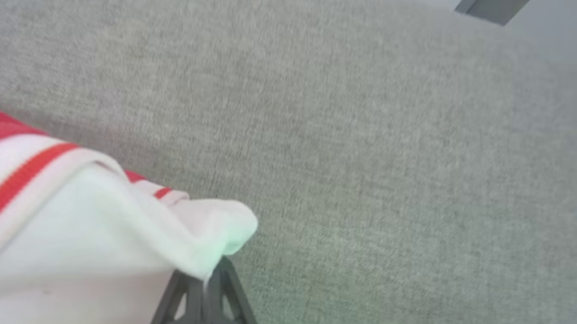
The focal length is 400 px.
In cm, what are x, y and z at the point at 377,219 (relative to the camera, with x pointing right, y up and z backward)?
(3.6, -2.4, -17.7)

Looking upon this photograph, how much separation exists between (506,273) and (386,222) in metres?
0.050

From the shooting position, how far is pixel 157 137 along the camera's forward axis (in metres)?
0.159

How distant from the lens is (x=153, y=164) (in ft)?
0.509

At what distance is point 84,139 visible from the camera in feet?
0.496

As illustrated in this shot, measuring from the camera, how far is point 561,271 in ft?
0.597

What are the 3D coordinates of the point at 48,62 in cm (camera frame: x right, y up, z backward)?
(-10.2, 4.4, -15.9)

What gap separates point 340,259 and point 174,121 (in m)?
0.089

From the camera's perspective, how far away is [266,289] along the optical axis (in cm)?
15.6

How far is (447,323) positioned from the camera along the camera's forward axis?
173mm

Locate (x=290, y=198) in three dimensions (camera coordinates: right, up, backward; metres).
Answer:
(0.000, -0.016, -0.174)

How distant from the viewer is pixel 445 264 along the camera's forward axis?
17.7cm

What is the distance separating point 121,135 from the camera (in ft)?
0.510

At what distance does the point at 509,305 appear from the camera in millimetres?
177
